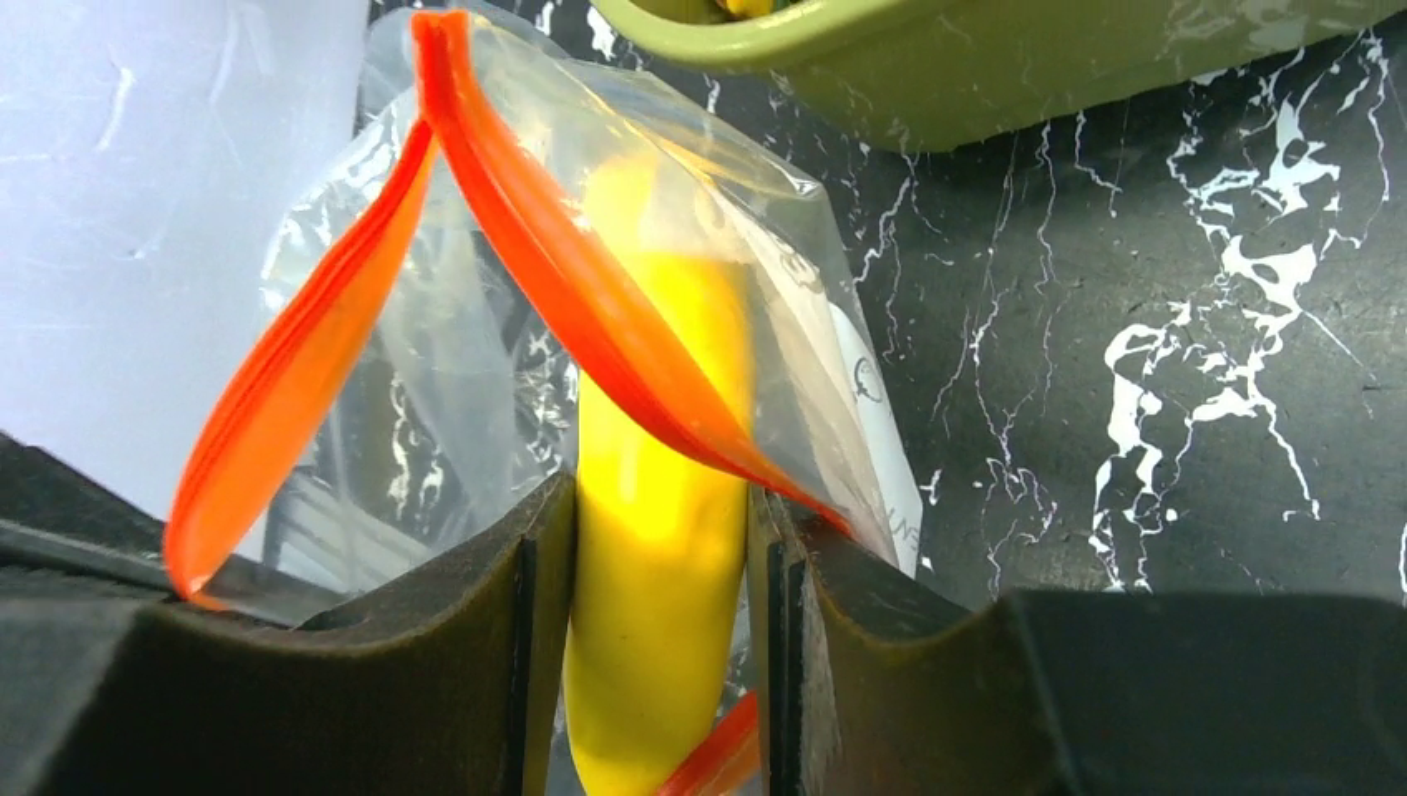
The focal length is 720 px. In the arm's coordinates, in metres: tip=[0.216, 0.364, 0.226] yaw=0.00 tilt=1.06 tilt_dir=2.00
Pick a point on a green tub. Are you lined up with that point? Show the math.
Green tub: pixel (925, 73)
Where the gripper would land, going straight down: (953, 458)
Error right in the image ~ 0.027 m (measured in the arm's xy plane; from this camera angle, the point appears left of the landing spot)
Error up in the image ~ 0.119 m
Image right, in the arm's axes = (cos(yaw), sin(yaw)) = (cos(0.00), sin(0.00)) = (1.000, 0.000)
Image up, in the arm's axes = (-sin(yaw), cos(yaw)) = (0.000, 1.000)
Move = error right * image right + error up * image up = 0.027 * (1.000, 0.000) + 0.119 * (0.000, 1.000) = (0.027, 0.119) m
Target = tip + move = (0.216, 0.364) + (0.027, 0.119) = (0.243, 0.483) m
Length of the move = sqrt(0.027**2 + 0.119**2) = 0.122 m
Lined up (within 0.02 m)? 0.122 >= 0.02, so no
